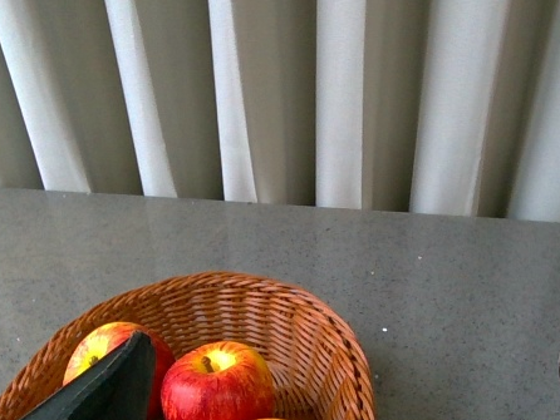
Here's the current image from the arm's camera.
[request] What's the 3D distance the spot at pixel <116, 411> to the spot at pixel <44, 73>?
[reply] 26.5 inches
[request] From this vantage point, how far off is the spot at pixel <468, 236>?
[reply] 24.5 inches
[request] Find the distance between the spot at pixel <468, 236> and the spot at pixel <448, 169>.
[reply] 3.5 inches
[request] Straight-line distance, the spot at pixel <77, 5> to the spot at pixel <455, 172>?
[reply] 20.6 inches
[request] How far from the camera would you say the spot at pixel <44, 73> is?
[reply] 26.1 inches
[request] Let me know the depth of the spot at pixel <448, 169>.
[reply] 25.0 inches
